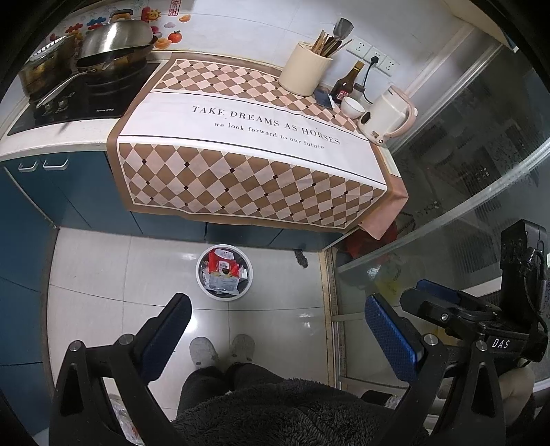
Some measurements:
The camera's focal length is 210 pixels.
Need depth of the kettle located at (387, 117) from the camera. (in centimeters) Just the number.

62.2

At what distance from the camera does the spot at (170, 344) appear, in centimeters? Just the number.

8.3

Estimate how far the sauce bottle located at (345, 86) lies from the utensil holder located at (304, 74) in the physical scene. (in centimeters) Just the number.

22.3

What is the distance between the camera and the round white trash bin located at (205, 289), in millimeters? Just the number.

816

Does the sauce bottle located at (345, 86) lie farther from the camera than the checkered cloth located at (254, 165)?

yes

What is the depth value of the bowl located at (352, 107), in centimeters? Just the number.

70.8

